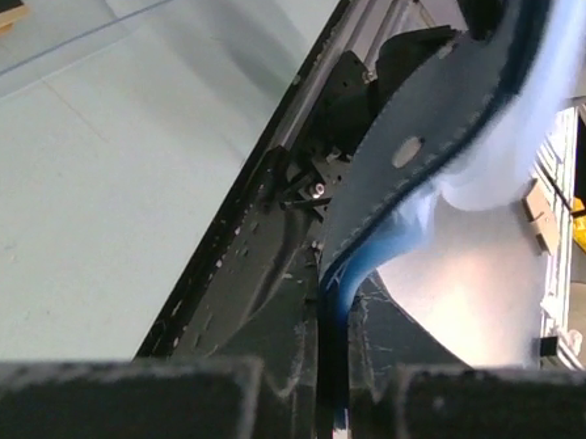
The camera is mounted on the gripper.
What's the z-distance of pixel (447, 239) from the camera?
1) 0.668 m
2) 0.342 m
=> 1) 0.668 m
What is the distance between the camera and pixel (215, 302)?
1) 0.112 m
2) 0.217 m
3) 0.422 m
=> 3) 0.422 m
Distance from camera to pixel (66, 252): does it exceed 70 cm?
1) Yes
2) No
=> 2) No
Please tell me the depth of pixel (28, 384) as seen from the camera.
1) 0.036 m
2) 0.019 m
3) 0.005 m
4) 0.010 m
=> 1) 0.036 m
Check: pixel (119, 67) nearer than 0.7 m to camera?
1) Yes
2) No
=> 1) Yes
